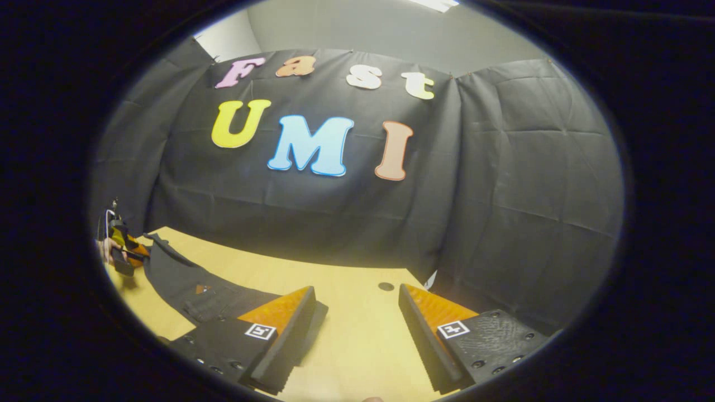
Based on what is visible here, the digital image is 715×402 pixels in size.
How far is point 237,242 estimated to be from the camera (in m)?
0.75

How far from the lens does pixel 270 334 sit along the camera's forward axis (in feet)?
0.22

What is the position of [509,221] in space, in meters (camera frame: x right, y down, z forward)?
(0.671, 0.017, 0.584)

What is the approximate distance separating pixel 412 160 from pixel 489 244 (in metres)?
0.60

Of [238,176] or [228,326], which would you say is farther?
[238,176]

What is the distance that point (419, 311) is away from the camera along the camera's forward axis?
0.10 m

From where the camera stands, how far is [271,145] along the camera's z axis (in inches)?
28.51

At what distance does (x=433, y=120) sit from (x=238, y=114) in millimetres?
1071

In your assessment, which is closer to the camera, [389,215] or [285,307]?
[285,307]

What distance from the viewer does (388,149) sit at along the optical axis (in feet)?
2.71

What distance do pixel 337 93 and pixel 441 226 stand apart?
0.97 meters

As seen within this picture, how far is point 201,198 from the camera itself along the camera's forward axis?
68.6 centimetres

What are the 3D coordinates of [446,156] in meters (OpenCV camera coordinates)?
(0.508, -0.387, 0.863)

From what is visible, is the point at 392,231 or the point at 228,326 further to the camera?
the point at 392,231

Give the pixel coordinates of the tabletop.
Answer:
(357, 347)

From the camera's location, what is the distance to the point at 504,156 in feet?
2.02

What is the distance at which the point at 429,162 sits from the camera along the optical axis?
86.1 cm

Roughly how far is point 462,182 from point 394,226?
0.48 m
